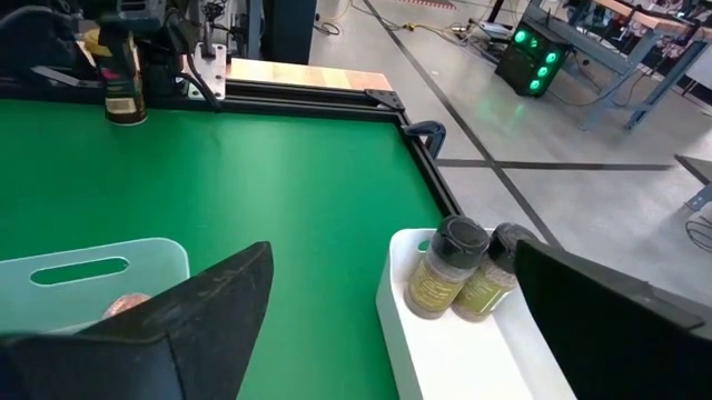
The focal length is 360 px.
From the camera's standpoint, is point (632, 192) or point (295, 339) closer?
point (295, 339)

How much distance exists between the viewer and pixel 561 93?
3.388m

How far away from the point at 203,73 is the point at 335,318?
1.427ft

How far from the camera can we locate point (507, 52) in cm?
341.7

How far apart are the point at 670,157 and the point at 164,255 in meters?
3.837

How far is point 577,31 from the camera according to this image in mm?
2953

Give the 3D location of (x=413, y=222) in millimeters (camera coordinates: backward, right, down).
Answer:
(-461, 76, 32)

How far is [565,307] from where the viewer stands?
8.3 centimetres

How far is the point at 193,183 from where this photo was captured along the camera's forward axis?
42.8 cm

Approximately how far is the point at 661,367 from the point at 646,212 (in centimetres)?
282.0

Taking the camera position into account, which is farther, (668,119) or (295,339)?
(668,119)

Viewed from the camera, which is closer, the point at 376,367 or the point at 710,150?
the point at 376,367

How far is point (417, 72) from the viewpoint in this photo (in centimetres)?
311.7

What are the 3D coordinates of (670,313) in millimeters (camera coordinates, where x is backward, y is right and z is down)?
(-62, 55, 20)

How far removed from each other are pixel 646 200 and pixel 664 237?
35.8 cm

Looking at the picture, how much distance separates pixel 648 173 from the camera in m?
2.641

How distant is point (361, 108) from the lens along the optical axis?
0.615 m

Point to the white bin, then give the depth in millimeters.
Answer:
[488,356], 345 millimeters
